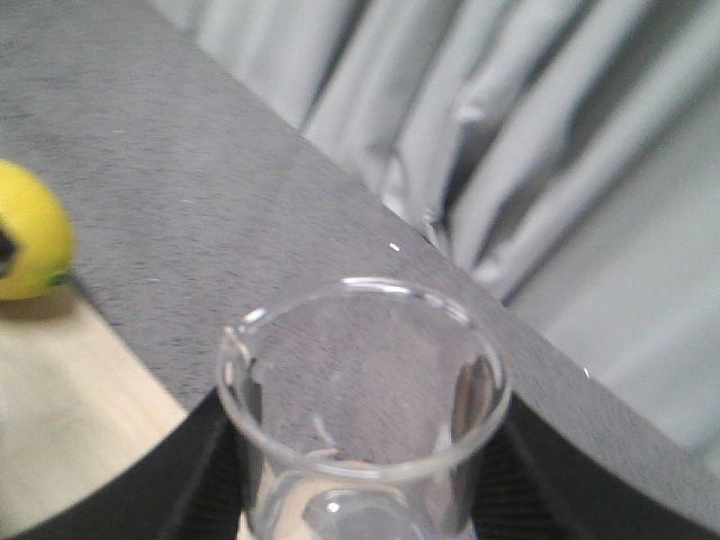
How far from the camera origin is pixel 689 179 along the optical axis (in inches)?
18.03

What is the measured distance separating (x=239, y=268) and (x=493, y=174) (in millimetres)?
240

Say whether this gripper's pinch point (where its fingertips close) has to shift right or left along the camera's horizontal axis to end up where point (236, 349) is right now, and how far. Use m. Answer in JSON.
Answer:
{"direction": "left", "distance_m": 0.024}

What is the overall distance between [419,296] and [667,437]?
0.49m

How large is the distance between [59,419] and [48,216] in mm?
98

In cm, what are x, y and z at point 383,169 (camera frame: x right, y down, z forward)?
(2.0, -9.5, 58.6)

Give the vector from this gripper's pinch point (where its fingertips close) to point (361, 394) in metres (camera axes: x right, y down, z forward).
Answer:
(-0.001, -0.002, 0.004)

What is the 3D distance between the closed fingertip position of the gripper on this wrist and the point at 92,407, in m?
0.21

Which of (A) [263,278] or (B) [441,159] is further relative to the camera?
(B) [441,159]

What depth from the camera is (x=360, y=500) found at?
0.09 metres

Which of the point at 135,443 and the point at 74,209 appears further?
the point at 74,209

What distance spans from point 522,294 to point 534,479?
500 mm

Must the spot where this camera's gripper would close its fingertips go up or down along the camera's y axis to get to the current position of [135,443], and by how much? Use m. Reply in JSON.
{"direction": "down", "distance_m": 0.059}

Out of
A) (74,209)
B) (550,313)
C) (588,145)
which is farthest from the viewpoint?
(550,313)

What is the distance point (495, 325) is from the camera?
20.20 inches

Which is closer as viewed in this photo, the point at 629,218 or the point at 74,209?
the point at 74,209

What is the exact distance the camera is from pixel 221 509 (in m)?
0.09

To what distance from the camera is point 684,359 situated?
469 millimetres

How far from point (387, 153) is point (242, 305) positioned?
0.26m

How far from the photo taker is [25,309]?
29.7cm

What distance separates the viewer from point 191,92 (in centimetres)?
57.7

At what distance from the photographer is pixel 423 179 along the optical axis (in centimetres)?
54.2

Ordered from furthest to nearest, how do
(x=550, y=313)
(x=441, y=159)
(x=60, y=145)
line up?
(x=550, y=313), (x=441, y=159), (x=60, y=145)

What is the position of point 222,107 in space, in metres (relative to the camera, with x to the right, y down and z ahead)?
(-0.149, -0.159, 0.582)

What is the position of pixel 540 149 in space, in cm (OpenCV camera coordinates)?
(14.7, -9.1, 46.1)

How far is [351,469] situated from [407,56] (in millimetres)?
490

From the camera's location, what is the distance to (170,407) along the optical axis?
0.29 meters
